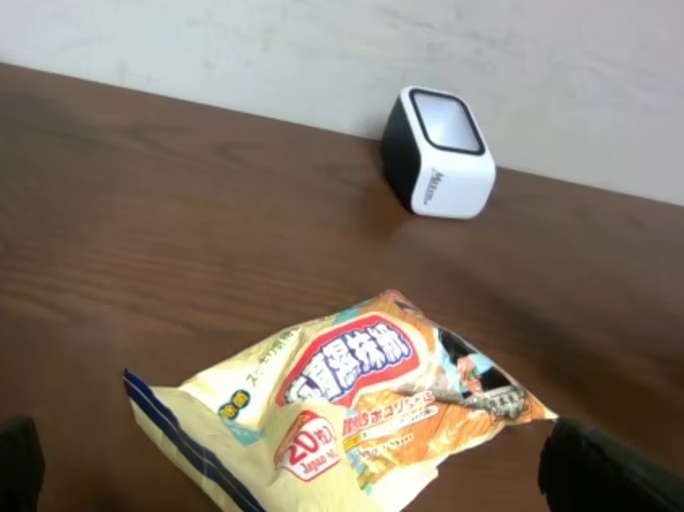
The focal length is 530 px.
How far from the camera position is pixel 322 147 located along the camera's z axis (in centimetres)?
58.0

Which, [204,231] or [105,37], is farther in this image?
[105,37]

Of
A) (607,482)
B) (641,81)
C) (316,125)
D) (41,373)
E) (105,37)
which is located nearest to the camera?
(607,482)

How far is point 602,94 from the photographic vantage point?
0.67 m

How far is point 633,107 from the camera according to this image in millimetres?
688

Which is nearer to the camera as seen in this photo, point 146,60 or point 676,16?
point 146,60

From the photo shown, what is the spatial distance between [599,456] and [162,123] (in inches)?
19.78

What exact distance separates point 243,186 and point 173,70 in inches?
7.21

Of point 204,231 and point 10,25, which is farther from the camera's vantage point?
point 10,25

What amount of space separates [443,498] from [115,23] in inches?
20.10

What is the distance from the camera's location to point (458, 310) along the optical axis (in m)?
0.43

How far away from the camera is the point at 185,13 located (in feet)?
1.69

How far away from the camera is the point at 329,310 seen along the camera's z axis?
0.37 m

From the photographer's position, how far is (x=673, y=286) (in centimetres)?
59.1

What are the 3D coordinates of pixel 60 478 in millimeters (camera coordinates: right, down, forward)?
(-126, 100, 221)

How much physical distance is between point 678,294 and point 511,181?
0.22m

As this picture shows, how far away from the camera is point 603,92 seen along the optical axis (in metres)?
0.67

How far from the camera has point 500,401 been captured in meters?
0.28

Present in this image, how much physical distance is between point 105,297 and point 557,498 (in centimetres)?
28.4

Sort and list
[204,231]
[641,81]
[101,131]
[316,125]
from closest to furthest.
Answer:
[204,231] → [101,131] → [316,125] → [641,81]

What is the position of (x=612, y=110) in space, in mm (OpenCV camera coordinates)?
(331, -180, 685)

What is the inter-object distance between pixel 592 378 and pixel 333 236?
0.23 metres

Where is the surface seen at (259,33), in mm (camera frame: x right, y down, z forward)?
(-87, -233, 543)
